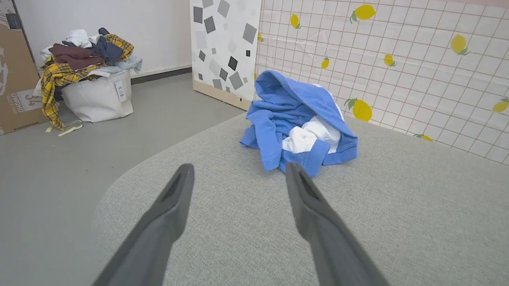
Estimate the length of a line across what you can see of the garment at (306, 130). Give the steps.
Real size ≈ 17.0 cm
Opposite edges: (247, 114), (357, 144)
Size in the image = √((357 - 247)² + (144 - 114)²) = 114 px
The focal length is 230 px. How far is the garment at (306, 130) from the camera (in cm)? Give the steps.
Distance = focal length · real size / size in the image = 230 · 17.0 / 114 = 34.3 cm
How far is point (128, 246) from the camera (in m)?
0.068
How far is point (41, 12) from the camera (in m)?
1.205
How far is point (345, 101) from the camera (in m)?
1.003
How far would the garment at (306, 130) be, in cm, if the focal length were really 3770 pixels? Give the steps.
Distance = focal length · real size / size in the image = 3770 · 17.0 / 114 = 562.2 cm
